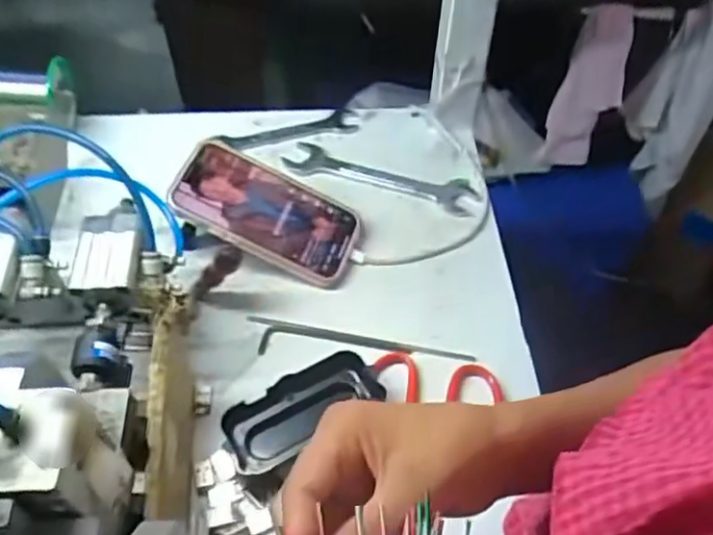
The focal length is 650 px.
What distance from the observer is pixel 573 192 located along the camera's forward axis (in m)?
1.087

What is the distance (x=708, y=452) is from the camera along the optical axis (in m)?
0.243

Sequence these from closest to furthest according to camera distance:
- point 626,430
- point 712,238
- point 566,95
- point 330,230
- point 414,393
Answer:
point 626,430, point 414,393, point 330,230, point 566,95, point 712,238

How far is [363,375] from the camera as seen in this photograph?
458 millimetres

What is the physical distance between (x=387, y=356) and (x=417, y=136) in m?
0.252

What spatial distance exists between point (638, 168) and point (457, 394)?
2.497ft

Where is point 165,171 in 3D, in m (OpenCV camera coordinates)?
(-0.201, -0.101, 0.681)

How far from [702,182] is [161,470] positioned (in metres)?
1.041

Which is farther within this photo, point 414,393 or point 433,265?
point 433,265

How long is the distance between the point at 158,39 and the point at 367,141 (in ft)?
4.827

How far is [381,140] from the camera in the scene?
62.8cm

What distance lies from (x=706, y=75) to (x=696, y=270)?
0.413 meters

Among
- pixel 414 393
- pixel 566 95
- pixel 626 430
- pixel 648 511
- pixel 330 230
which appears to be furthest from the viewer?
pixel 566 95

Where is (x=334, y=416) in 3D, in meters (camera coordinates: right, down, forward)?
(-0.010, 0.067, 0.292)

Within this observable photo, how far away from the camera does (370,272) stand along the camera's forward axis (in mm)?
534

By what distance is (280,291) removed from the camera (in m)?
0.525

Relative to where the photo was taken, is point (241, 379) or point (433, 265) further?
point (433, 265)

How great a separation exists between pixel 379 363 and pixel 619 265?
0.815 meters

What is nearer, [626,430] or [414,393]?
[626,430]

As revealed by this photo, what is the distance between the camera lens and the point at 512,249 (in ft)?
3.702

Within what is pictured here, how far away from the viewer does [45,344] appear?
488mm

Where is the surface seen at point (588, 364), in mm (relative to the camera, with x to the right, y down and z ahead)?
(443, 185, 1226)

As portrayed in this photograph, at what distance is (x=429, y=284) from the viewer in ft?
1.735
